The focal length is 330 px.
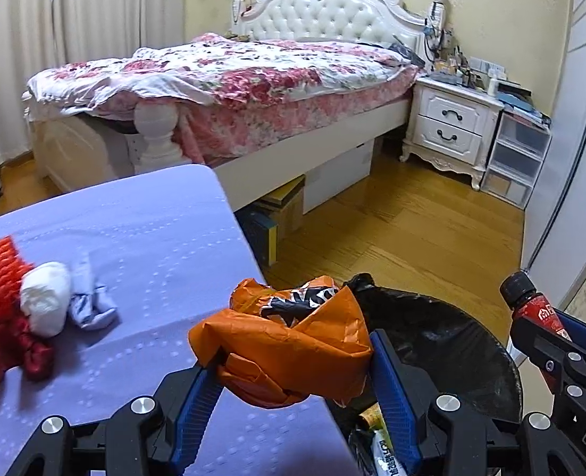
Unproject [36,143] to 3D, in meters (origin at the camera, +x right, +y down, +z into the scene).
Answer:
(-1.638, -0.640, 1.548)

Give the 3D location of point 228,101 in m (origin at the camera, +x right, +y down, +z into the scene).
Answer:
(-0.146, -0.313, 0.691)

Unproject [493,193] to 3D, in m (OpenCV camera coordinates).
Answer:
(1.193, -0.284, 1.675)

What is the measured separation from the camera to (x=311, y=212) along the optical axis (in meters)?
1.390

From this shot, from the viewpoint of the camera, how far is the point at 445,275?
1121 millimetres

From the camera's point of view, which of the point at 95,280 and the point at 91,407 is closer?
the point at 91,407

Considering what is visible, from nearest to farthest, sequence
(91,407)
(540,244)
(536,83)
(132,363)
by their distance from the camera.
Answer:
(91,407)
(132,363)
(540,244)
(536,83)

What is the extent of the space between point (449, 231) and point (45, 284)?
146.9 centimetres

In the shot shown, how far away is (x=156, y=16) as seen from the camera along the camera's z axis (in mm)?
2381

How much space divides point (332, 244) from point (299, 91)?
57.8 centimetres

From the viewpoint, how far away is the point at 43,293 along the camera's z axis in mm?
156

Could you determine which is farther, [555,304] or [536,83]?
[536,83]

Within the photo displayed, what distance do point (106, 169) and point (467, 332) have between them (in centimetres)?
97.0

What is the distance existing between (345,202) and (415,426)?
1.438 m

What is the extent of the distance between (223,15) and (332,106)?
248.7 cm

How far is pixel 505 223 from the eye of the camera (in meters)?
1.446

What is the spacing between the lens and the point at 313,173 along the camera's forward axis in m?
1.256

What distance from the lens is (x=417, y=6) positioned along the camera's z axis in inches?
66.92

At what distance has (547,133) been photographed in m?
1.318

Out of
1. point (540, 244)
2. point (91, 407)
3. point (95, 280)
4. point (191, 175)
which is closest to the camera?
point (91, 407)

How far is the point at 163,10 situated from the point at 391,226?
2.930 m

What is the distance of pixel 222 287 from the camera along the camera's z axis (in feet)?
0.731

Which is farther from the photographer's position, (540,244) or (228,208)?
(540,244)
